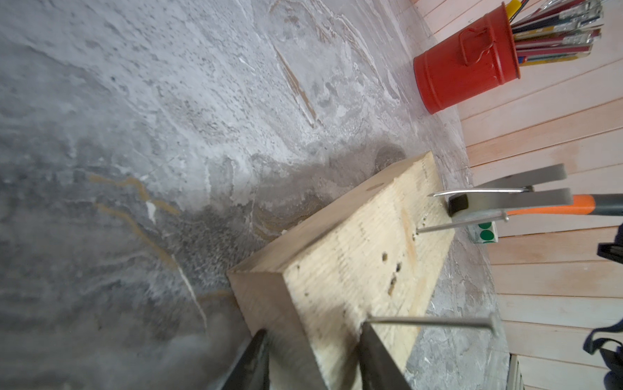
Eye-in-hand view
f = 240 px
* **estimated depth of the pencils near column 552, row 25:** 0.261 m.
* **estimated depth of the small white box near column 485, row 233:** 0.499 m.
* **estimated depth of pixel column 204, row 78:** 0.111 m.
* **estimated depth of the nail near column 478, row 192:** 0.212 m.
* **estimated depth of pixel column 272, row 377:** 0.101 m.
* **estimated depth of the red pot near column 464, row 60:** 0.316 m.
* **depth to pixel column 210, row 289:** 0.095 m.
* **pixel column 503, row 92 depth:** 0.588 m.
